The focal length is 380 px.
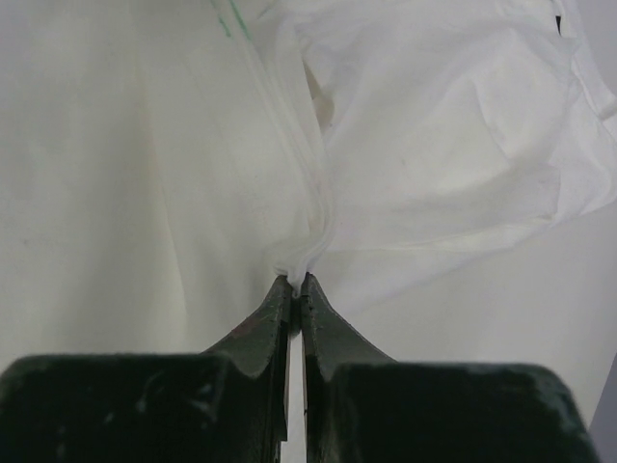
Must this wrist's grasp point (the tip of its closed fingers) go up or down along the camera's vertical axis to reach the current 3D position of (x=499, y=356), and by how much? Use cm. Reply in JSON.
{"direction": "down", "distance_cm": 6.0}

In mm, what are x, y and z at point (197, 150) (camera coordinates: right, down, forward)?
(-53, -40, 181)

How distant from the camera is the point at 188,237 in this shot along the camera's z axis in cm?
17.6

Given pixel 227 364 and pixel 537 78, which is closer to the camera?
pixel 227 364

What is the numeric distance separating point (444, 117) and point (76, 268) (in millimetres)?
218

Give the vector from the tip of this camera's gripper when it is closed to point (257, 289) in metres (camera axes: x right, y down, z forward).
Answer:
(-0.019, 0.005, 0.023)

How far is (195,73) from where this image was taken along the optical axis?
0.605 ft

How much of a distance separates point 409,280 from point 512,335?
99mm

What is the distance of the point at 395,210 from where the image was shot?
0.723ft

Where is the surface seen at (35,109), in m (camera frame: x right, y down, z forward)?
(-0.116, -0.053, 0.158)

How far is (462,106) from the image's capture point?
24.0 cm

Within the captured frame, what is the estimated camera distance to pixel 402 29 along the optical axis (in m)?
0.234

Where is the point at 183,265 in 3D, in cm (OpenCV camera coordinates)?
(-5.8, 1.4, 17.5)

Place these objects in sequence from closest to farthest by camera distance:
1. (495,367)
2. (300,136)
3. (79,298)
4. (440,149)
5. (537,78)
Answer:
(495,367), (79,298), (300,136), (440,149), (537,78)

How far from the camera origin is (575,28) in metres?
0.301

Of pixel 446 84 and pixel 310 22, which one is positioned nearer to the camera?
pixel 310 22

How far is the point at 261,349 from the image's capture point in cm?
8.0

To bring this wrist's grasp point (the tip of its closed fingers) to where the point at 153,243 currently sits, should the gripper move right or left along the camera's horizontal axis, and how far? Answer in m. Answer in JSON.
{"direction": "left", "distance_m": 0.066}

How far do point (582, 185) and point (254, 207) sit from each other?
24.6 centimetres

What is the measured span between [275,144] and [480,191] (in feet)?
0.454

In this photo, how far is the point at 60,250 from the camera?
157mm

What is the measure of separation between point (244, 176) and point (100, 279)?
0.078 m

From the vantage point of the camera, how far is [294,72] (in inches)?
7.62

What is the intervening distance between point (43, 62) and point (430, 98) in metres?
0.203

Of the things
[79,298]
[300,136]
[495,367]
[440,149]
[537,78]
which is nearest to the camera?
[495,367]

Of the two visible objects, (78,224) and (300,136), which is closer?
(78,224)

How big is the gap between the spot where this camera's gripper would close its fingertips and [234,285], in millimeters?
39
